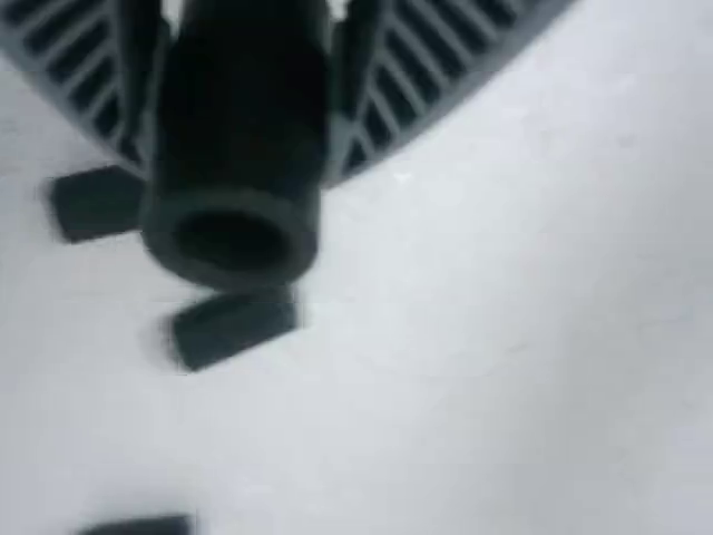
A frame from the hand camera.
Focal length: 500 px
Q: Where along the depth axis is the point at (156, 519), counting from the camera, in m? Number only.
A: 0.24
